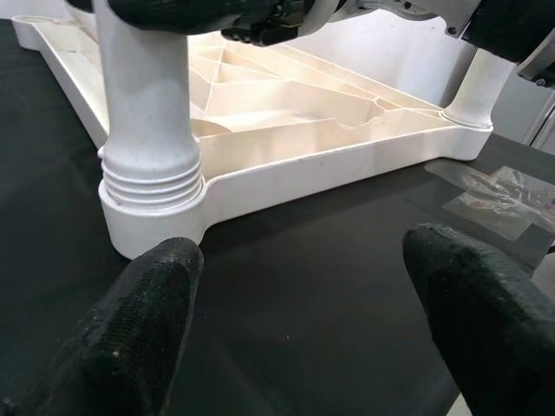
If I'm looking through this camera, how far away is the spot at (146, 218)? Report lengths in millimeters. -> That's 183 mm.
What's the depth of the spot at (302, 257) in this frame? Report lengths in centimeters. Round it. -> 23 cm, roughly.
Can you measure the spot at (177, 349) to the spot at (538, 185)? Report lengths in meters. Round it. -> That's roughly 0.45 m.
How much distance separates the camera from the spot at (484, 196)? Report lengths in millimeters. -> About 344 mm.
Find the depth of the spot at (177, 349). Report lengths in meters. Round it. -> Maybe 0.08 m.
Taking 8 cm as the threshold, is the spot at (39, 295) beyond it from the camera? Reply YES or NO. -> YES
